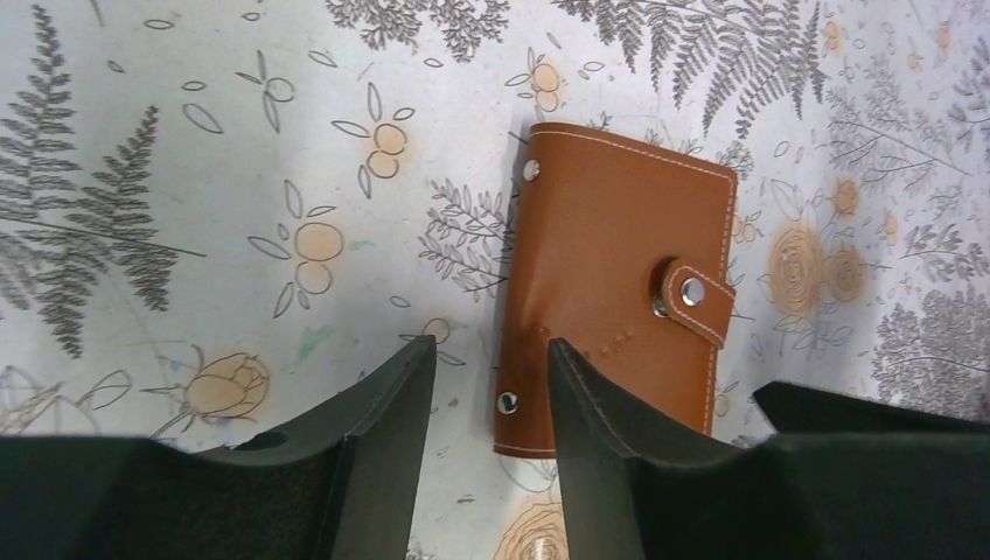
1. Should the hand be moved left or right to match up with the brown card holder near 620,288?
Going by the photo, right.
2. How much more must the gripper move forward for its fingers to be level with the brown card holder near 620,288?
2.0cm or so.
